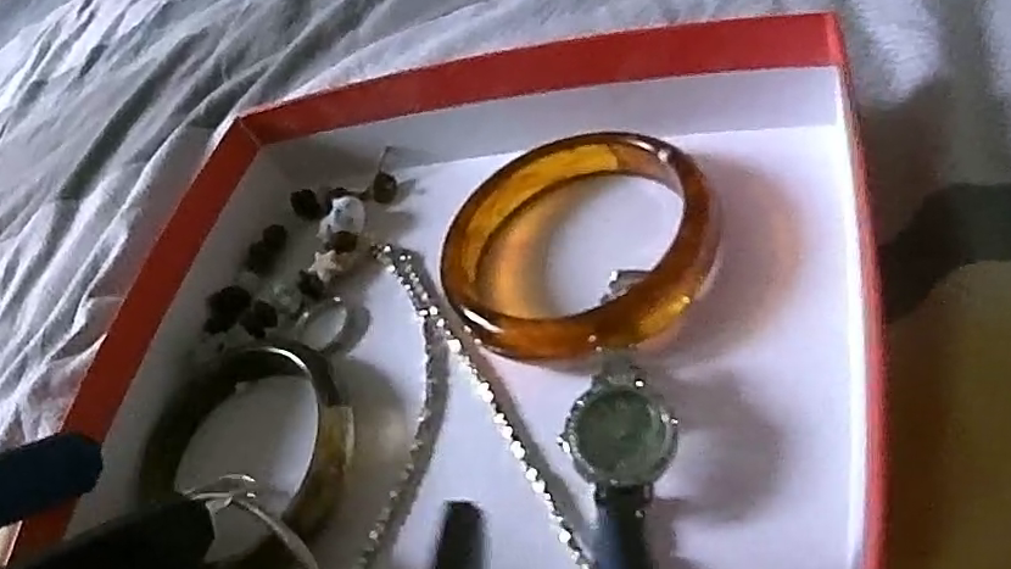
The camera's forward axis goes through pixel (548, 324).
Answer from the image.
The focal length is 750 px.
1. Please state where the watch is relative to the camera as three numbers (x, y, z) in cm, using axes x right, y down, z forward.
1.7, 2.1, 15.0
